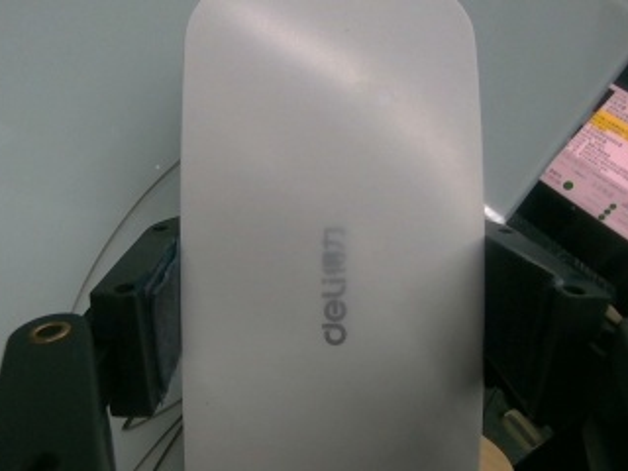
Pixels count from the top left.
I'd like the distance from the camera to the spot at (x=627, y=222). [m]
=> 1.390
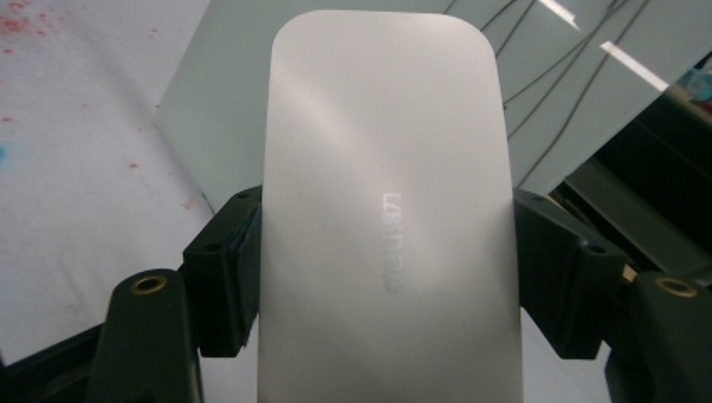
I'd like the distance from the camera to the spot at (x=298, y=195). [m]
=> 0.089
